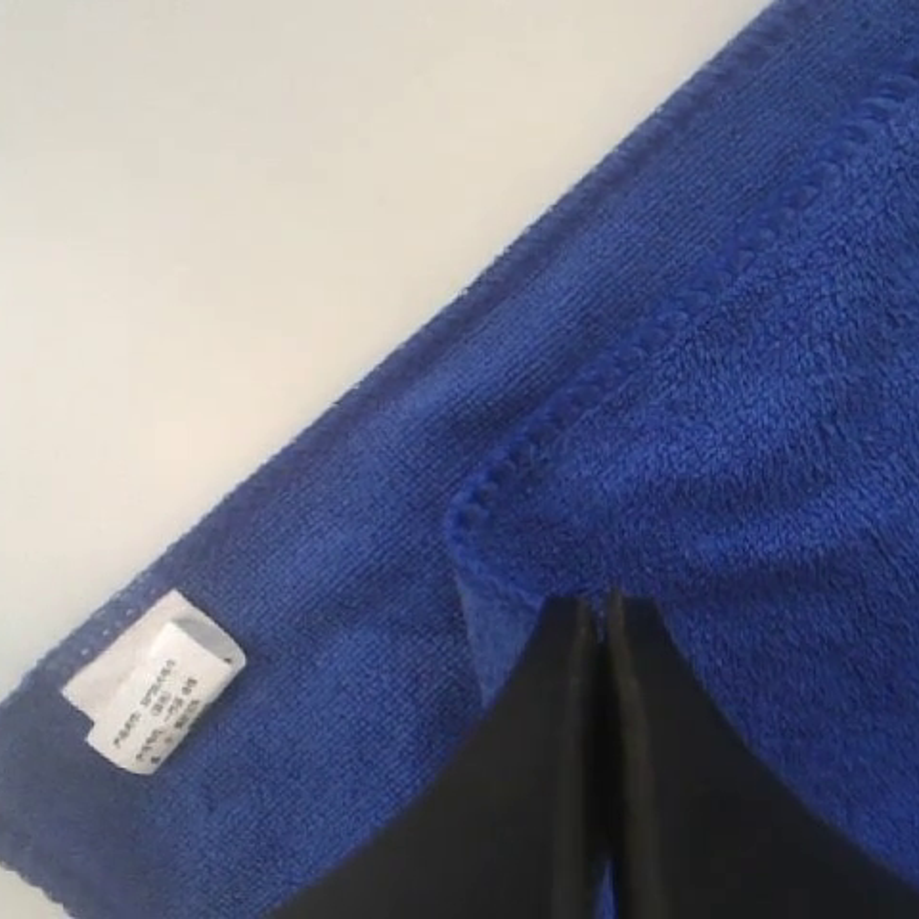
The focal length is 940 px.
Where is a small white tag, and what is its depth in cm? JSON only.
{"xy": [173, 661], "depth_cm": 16.5}
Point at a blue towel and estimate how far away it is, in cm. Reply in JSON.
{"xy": [831, 378], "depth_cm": 15.2}
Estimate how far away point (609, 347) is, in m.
0.16
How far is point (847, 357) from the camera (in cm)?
15.2
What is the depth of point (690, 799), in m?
0.07
